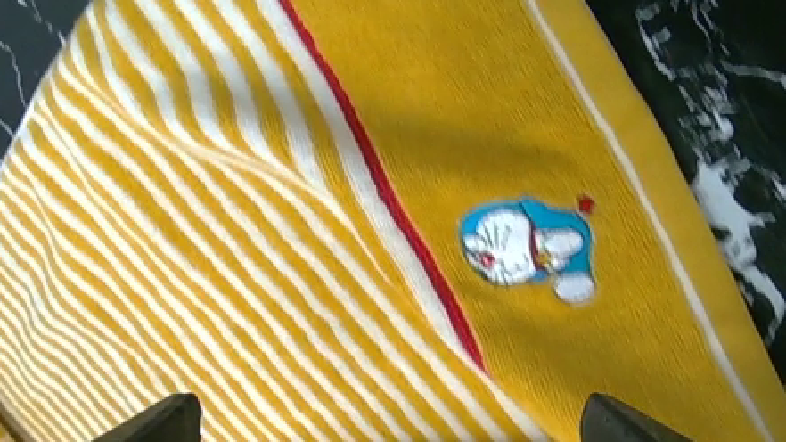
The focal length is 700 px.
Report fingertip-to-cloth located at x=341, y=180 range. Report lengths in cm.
About 12.2 centimetres.
